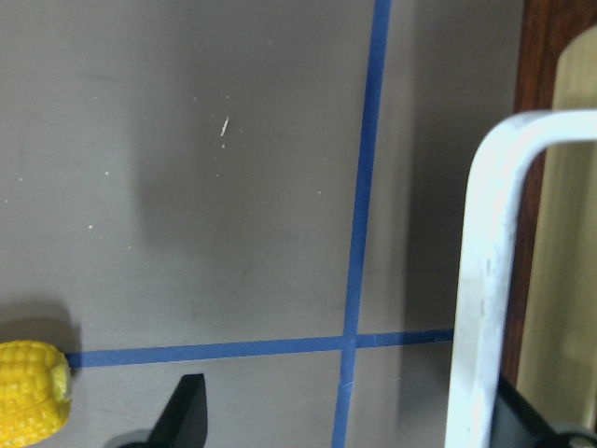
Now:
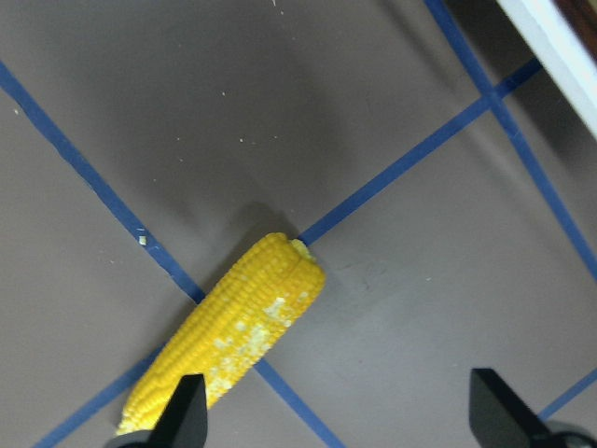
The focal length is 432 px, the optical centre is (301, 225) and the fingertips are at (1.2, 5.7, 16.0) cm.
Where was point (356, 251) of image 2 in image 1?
[126, 402]
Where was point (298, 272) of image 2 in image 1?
[29, 414]
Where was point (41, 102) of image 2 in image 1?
out of view
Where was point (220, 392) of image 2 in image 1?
out of view
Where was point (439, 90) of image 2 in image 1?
[312, 307]
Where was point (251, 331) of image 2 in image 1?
out of view
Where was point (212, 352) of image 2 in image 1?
out of view
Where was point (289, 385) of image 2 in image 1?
out of view
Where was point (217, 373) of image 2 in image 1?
out of view
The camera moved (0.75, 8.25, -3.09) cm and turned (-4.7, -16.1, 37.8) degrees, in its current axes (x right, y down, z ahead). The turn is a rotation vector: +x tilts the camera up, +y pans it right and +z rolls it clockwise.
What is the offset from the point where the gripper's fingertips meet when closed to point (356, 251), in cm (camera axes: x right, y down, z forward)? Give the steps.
Match in image 1: (126, 402)
Lens distortion: small
With the camera's turn undone = (126, 402) rotated by (4.7, 16.1, -37.8) degrees = (373, 387)
Parallax in y = 387 - 251 = 136 px
Pixels from centre = 387 - 225 = 162 px
Depth = (focal length * move down - pixels from centre * move ahead) / parallax = (432 * 8.25 - 162 * (-3.09)) / 136 = (3564 - (-500.58)) / 136 = 4064.58 / 136 = 29.9 cm
Right of the camera = (x - centre x) * depth / focal length = (356 - 301) * 29.9 / 432 = 3.8 cm
Down from the camera = (y - centre y) * depth / focal length = (251 - 225) * 29.9 / 432 = 1.8 cm
Offset = (right, down, depth) - fingertips = (3.8, 1.8, 29.9) - (1.2, 5.7, 16.0) = (2.6, -3.9, 13.9) cm
Between the fingers? no
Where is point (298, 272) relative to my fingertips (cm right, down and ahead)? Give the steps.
Match in image 1: (29, 414)
Lens distortion: small
With the camera's turn undone = (29, 414) rotated by (4.7, 16.1, -37.8) degrees = (311, 437)
Parallax in y = 437 - 272 = 165 px
Pixels from centre = 437 - 225 = 212 px
Depth = (focal length * move down - pixels from centre * move ahead) / parallax = (432 * 8.25 - 212 * (-3.09)) / 165 = (3564 - (-655.08)) / 165 = 4219.08 / 165 = 25.6 cm
Right of the camera = (x - centre x) * depth / focal length = (298 - 301) * 25.6 / 432 = -0.2 cm
Down from the camera = (y - centre y) * depth / focal length = (272 - 225) * 25.6 / 432 = 2.8 cm
Offset = (right, down, depth) - fingertips = (-0.2, 2.8, 25.6) - (1.2, 5.7, 16.0) = (-1.4, -2.9, 9.6) cm
Between the fingers? no
